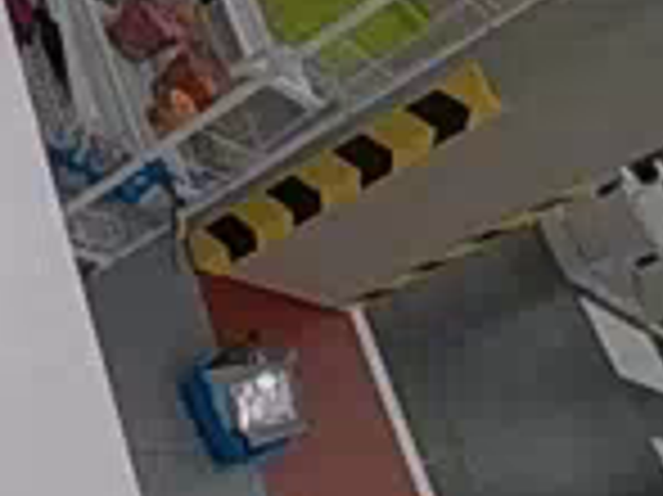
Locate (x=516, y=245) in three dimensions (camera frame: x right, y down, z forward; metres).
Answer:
(0.990, -0.016, 5.798)

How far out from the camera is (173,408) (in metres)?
2.034

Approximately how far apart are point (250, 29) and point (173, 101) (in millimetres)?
474

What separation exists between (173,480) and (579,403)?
3.632m

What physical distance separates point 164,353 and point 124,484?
5.407 feet

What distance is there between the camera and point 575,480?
4467mm

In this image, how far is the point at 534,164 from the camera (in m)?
2.550

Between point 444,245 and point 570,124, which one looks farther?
point 444,245

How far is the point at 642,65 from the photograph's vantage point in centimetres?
228.7

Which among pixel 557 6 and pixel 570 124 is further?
pixel 570 124

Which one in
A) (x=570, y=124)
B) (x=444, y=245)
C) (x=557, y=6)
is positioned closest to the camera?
(x=557, y=6)

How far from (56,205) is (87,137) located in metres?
1.406

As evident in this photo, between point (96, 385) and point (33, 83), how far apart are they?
5.089ft

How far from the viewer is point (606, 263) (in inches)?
274.66

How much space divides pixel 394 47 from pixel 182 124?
14.57 inches

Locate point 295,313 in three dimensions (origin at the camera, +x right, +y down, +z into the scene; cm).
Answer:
(-11.4, 18.3, 279.0)

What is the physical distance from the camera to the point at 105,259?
1.964m

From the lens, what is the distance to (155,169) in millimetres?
1651

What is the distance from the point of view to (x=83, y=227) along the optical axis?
193.4 cm

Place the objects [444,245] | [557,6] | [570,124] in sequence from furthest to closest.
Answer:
[444,245] > [570,124] > [557,6]

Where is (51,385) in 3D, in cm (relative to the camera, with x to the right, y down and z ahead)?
(-13.6, 6.7, 46.2)

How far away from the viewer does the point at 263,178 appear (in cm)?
231.5
